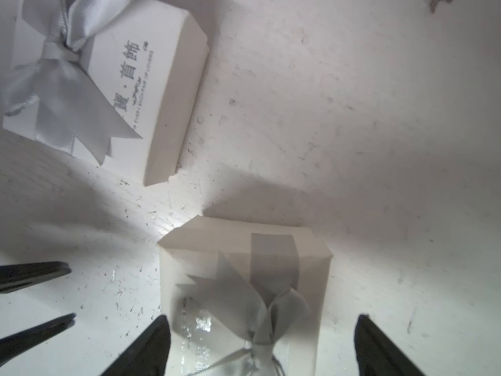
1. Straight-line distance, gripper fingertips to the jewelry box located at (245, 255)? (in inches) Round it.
~1in
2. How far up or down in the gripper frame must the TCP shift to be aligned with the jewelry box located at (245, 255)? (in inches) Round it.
1in up
